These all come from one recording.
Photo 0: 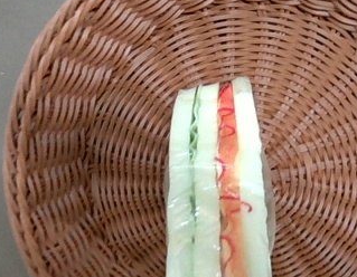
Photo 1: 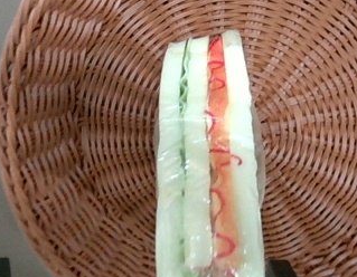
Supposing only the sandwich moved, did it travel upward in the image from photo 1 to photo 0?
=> No.
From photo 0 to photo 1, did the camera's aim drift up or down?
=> Down.
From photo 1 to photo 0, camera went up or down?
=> Up.
